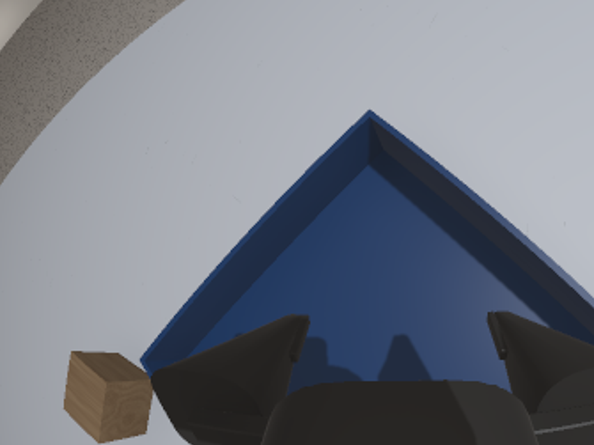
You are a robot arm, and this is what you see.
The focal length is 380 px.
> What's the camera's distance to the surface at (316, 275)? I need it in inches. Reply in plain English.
About 9.8 inches.
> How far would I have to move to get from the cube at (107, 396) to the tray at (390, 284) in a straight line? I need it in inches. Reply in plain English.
8.8 inches or so.
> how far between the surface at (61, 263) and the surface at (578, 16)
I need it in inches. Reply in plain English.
Roughly 22.8 inches.
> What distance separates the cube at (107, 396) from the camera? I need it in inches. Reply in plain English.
Its depth is about 9.4 inches.
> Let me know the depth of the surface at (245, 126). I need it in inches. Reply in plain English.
I'd estimate 12.4 inches.
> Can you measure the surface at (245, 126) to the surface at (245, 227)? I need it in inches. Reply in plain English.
The distance is about 3.5 inches.
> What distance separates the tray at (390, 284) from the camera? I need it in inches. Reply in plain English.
Roughly 8.9 inches from the viewpoint.
